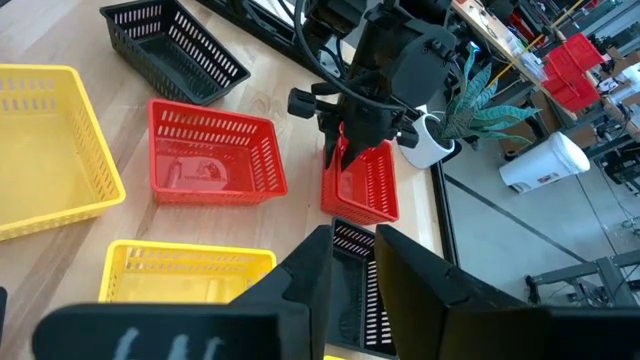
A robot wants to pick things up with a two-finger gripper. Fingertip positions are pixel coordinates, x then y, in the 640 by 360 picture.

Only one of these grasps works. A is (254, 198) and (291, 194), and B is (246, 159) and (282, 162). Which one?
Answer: B

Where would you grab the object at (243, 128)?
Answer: [[222, 185], [233, 220]]

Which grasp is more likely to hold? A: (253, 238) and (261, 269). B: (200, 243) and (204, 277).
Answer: B

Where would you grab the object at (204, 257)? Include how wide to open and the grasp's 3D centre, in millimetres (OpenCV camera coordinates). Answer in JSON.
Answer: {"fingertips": [[185, 243], [190, 277]], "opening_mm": 34, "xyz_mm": [-129, 76, 316]}

